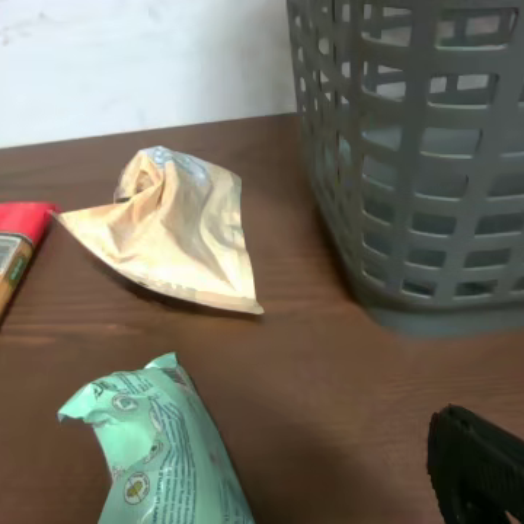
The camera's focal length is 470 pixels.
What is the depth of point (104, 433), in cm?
23.6
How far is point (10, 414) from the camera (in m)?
0.291
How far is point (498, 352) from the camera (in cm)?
28.8
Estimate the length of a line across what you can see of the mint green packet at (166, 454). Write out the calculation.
True size ≈ 5.6 cm
Opposite edges: (111, 476), (219, 434)
Size in pixels = sqrt((219 - 111)^2 + (476 - 434)^2) = 116 px
